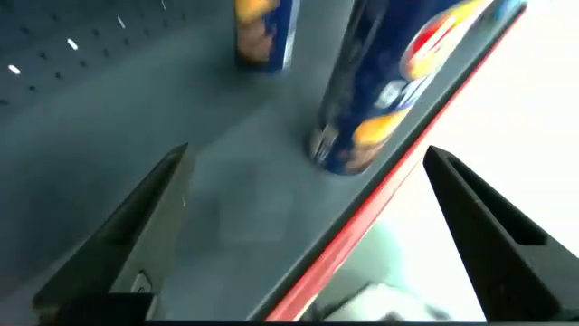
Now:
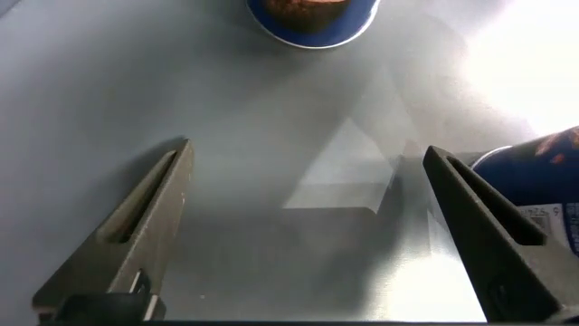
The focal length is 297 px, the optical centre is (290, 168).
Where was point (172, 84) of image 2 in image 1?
[202, 83]
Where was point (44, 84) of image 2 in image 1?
[149, 75]
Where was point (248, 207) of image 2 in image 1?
[225, 132]
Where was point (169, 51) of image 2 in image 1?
[204, 71]
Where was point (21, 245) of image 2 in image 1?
[126, 130]
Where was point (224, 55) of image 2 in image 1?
[227, 76]
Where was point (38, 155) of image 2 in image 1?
[140, 99]
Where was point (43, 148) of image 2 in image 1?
[143, 97]
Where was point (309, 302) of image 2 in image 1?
[243, 169]
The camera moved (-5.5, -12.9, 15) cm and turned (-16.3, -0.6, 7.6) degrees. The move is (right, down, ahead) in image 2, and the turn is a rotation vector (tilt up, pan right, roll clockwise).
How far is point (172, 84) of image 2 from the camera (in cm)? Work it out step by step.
In image 1: (202, 83)
Lens distortion: small
Without the rotation = (202, 83) rotated by (16.3, 0.6, -7.6) degrees = (176, -4)
Parallax in y = -4 - 84 = -88 px
Pixels from centre = -4 - 168 = -172 px
Depth = (focal length * move down - pixels from centre * move ahead) / parallax = (297 * (-12.9) - (-172) * 15) / (-88) = (-3831.3 - (-2580)) / (-88) = -1251.3 / (-88) = 14.2 cm
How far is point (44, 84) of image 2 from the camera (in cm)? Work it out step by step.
In image 1: (149, 75)
Lens distortion: small
Without the rotation = (149, 75) rotated by (16.3, 0.6, -7.6) degrees = (116, -5)
Parallax in y = -5 - 84 = -89 px
Pixels from centre = -5 - 168 = -173 px
Depth = (focal length * move down - pixels from centre * move ahead) / parallax = (297 * (-12.9) - (-173) * 15) / (-89) = (-3831.3 - (-2595)) / (-89) = -1236.3 / (-89) = 13.9 cm
